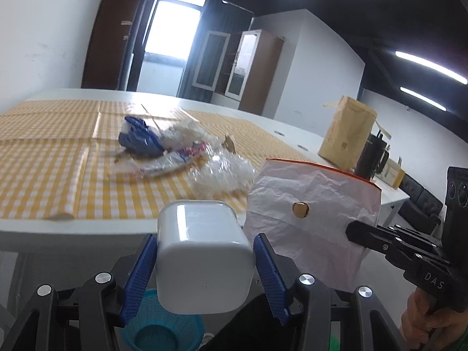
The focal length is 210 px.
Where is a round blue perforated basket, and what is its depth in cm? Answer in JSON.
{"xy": [160, 335], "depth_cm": 71.6}
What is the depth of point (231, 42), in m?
2.79
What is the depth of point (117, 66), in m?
2.00
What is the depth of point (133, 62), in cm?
290.2
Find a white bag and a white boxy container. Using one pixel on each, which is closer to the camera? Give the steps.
White bag: pixel (338, 197), depth ≈ 15.7 cm
White boxy container: pixel (206, 258), depth ≈ 10.6 cm
Comparison: 10.6 < 15.7
Answer: white boxy container
